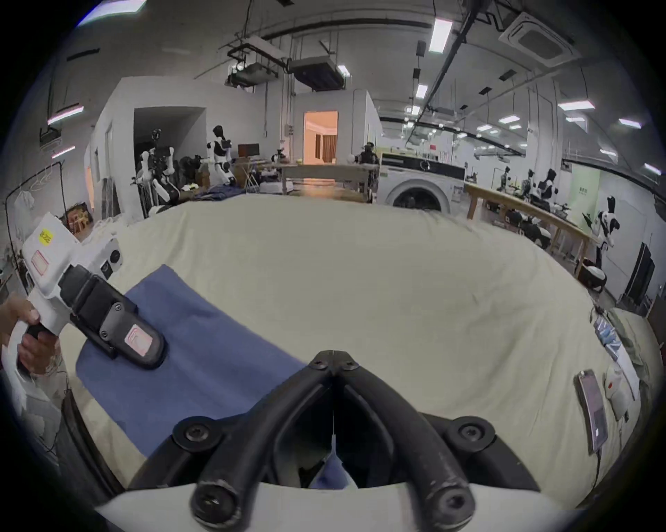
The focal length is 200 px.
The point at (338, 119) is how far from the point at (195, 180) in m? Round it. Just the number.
4.44
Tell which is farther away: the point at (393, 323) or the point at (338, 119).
point at (338, 119)
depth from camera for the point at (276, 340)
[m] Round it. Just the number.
0.23
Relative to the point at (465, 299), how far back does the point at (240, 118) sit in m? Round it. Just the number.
3.85
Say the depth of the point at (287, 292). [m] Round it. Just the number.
0.31
